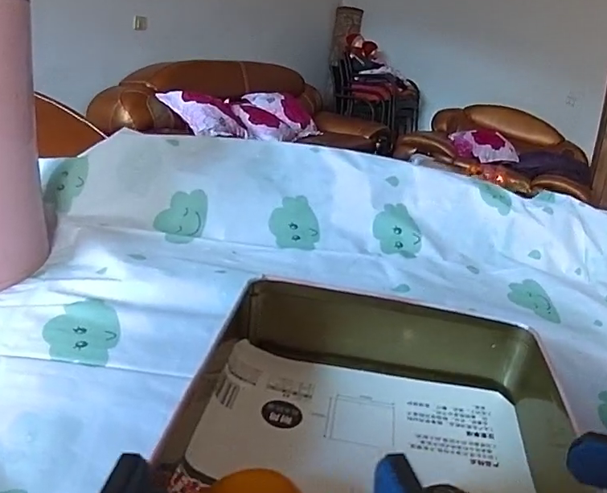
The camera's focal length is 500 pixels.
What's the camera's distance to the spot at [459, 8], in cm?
Approx. 406.8 cm.
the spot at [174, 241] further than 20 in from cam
No.
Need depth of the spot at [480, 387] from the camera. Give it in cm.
Approx. 24.9 cm.
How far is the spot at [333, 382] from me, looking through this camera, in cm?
Approx. 24.3 cm.
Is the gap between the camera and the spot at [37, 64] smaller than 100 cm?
No.
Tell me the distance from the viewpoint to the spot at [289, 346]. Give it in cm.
Approx. 25.9 cm.
